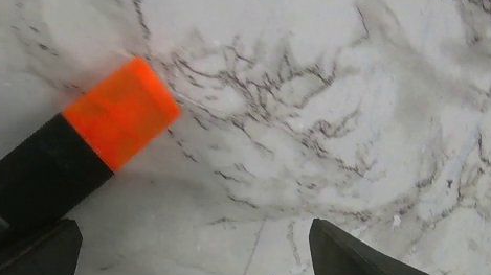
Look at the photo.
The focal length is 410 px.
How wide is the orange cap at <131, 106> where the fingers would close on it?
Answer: About 33 mm.
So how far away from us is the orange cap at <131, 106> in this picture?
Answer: Approximately 135 mm.
